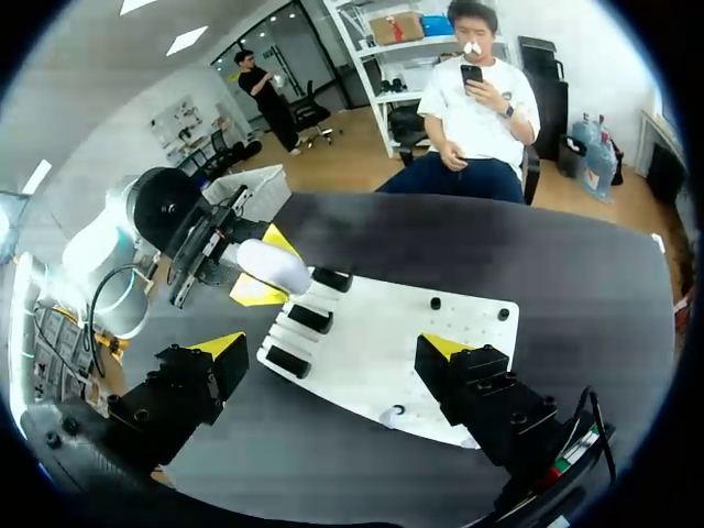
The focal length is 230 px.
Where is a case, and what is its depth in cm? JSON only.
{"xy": [272, 267], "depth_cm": 14.5}
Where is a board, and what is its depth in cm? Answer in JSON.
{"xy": [363, 334], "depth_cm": 25.5}
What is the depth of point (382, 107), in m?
1.684
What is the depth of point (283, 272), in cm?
14.7
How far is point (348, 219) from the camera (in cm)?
40.3
